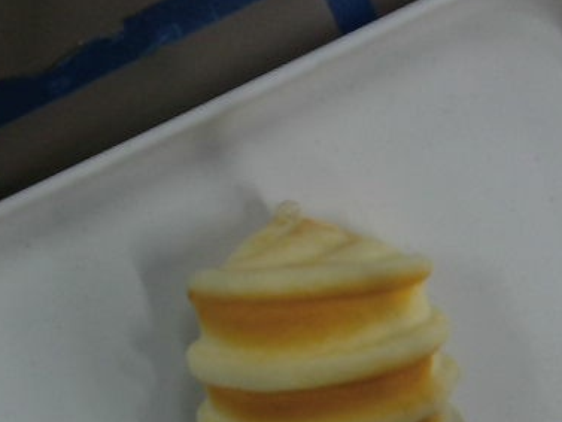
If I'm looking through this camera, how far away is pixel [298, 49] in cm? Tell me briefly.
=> The picture puts pixel [298, 49] at a depth of 17.3 cm.
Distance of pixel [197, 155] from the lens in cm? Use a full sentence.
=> Seen from the camera, pixel [197, 155] lies at a depth of 17.6 cm.
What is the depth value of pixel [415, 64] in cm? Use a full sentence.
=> In this image, the depth of pixel [415, 64] is roughly 17.3 cm.
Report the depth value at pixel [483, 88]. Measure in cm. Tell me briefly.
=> Pixel [483, 88] is at a depth of 17.6 cm.
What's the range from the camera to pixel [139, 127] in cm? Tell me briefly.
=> The scene depth at pixel [139, 127] is 17.5 cm.
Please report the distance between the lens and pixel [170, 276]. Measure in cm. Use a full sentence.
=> Seen from the camera, pixel [170, 276] lies at a depth of 18.4 cm.
